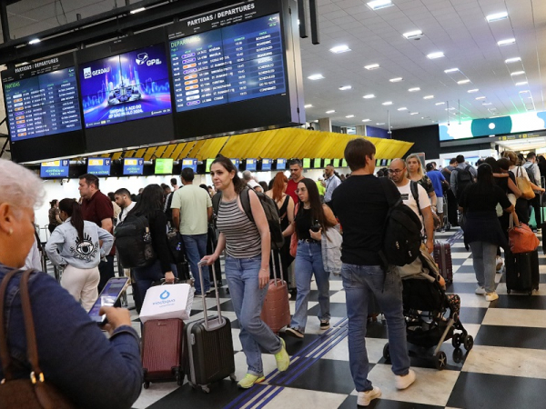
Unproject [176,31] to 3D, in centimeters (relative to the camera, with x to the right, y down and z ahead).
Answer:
(-90, -163, 464)

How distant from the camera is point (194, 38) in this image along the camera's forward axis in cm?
460

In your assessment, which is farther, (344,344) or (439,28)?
(439,28)

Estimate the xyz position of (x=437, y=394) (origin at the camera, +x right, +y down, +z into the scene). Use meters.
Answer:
(1.09, 1.26, 3.28)

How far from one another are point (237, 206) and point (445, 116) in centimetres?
2864

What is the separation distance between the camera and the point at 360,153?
10.5 feet

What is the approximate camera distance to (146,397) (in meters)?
3.61

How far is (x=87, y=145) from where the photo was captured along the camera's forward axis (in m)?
5.25

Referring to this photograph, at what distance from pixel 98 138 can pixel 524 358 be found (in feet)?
14.4

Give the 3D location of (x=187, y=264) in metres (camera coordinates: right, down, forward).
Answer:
(-1.29, 0.90, 7.50)

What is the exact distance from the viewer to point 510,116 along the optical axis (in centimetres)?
2482

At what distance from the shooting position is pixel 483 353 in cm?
395

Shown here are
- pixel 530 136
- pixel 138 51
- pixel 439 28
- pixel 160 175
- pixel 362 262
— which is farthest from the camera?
pixel 530 136

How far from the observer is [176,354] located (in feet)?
12.5

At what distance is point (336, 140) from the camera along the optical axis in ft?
73.1

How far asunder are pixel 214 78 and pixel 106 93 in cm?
128

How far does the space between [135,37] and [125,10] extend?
28 cm

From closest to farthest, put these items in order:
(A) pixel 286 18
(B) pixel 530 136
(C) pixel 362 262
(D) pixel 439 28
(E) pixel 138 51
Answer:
(C) pixel 362 262 < (A) pixel 286 18 < (E) pixel 138 51 < (D) pixel 439 28 < (B) pixel 530 136

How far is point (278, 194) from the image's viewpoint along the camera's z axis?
20.5ft

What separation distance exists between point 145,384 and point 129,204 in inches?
115

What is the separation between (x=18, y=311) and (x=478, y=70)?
17.8 m

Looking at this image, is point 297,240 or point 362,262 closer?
point 362,262

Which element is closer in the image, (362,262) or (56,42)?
(362,262)
